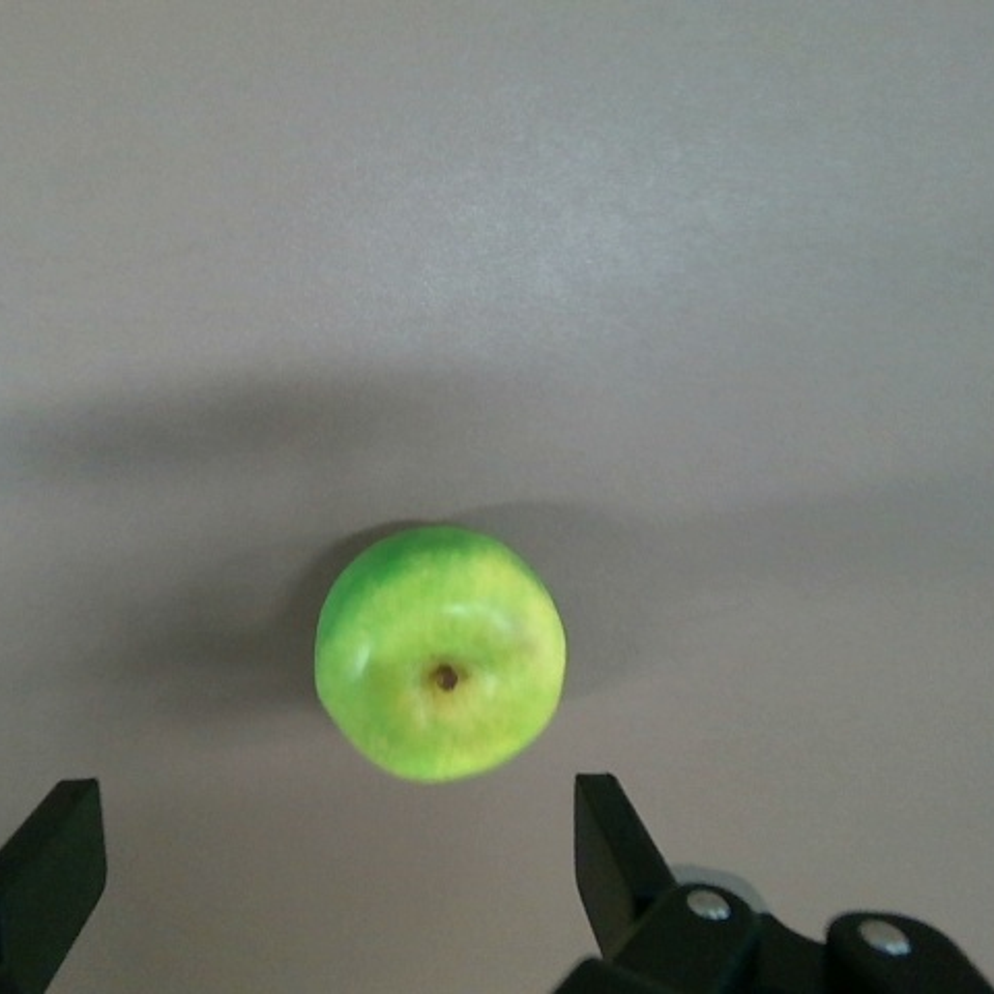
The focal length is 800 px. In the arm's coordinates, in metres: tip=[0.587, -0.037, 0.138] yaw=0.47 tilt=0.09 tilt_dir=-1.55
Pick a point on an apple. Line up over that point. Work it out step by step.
Apple: pixel (442, 651)
Spot straight below the gripper: (365, 637)
Error right in the image ≈ 0.023 m
Error up in the image ≈ -0.003 m
Image right, in the arm's axes = (cos(yaw), sin(yaw)) = (cos(0.47), sin(0.47)) = (0.892, 0.453)
Image up, in the arm's axes = (-sin(yaw), cos(yaw)) = (-0.453, 0.892)
Move = error right × image right + error up × image up = 0.023 × (0.892, 0.453) + (-0.003) × (-0.453, 0.892) = (0.022, 0.008) m
Target = tip + move = (0.587, -0.037) + (0.022, 0.008) = (0.609, -0.029) m
Distance to move = √(0.022² + 0.008²) = 0.023 m
Lined up before the move (within 0.02 m)? 0.023 ≥ 0.02, so no
